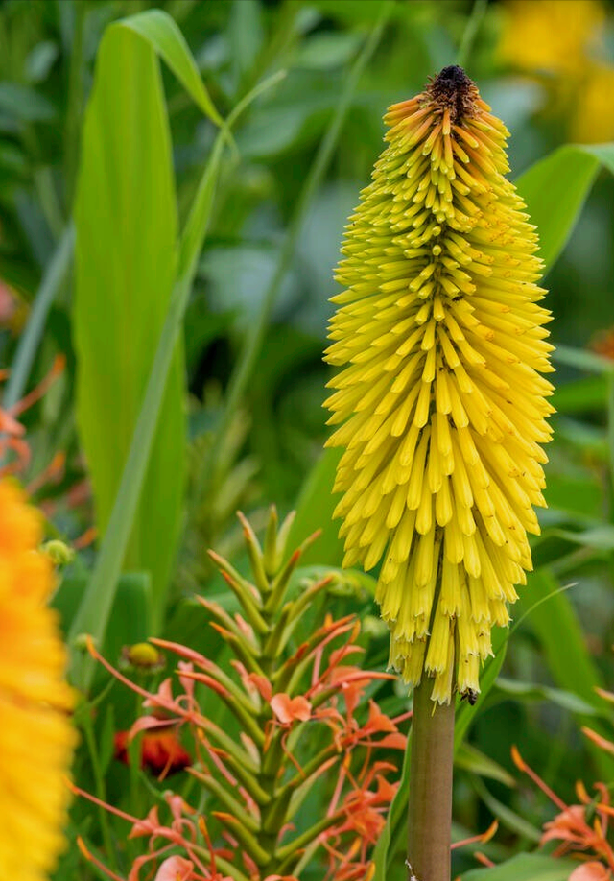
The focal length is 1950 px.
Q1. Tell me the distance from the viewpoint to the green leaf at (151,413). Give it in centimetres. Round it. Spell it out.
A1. Sixty-two centimetres

